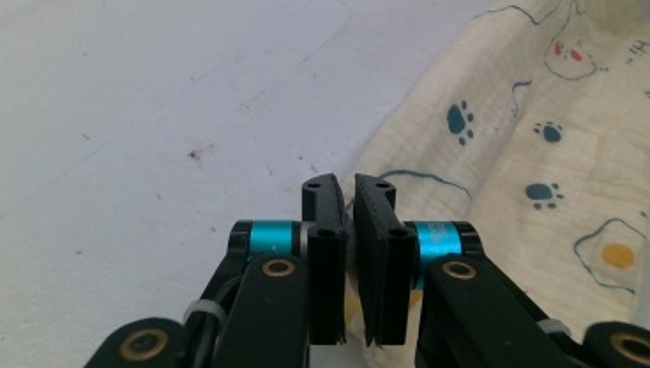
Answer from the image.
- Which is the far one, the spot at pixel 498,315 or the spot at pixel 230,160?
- the spot at pixel 230,160
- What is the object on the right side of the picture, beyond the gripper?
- It is a piece of fabric with a printed pattern that includes paw prints.
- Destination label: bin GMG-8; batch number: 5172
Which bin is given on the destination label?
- GMG-8
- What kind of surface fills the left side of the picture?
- A plain, pale surface with small marks
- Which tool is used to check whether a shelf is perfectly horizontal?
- A spirit level
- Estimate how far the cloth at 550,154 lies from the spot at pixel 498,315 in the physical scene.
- 6.4 inches
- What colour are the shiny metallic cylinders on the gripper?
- Bright blue
